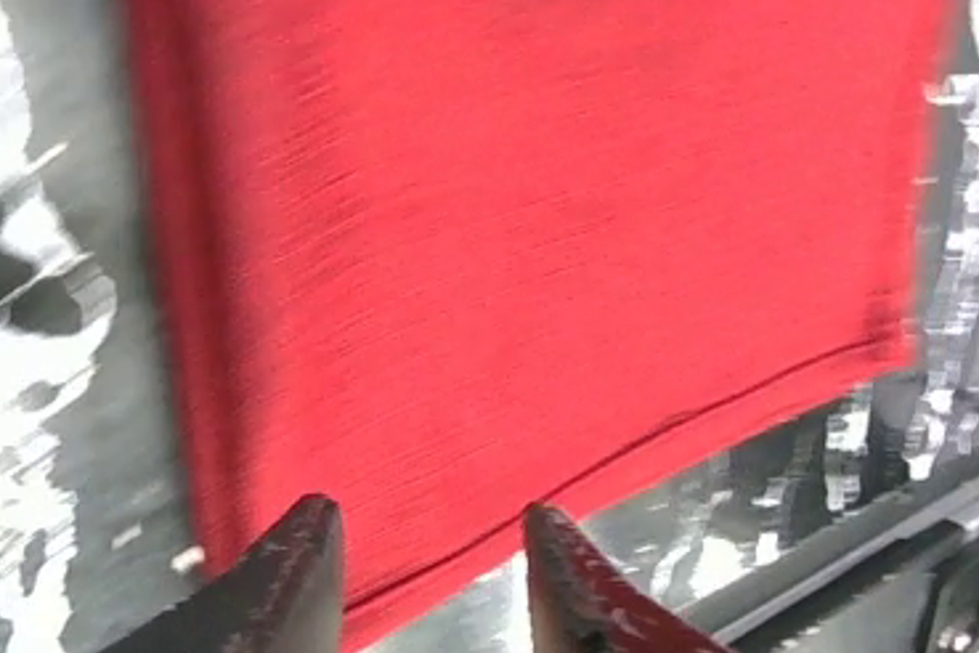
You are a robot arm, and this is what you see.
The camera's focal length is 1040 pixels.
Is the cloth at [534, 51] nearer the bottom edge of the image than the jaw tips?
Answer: No.
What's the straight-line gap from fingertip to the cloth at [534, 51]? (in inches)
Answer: 4.4 inches.
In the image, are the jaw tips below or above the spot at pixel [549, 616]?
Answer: Above.
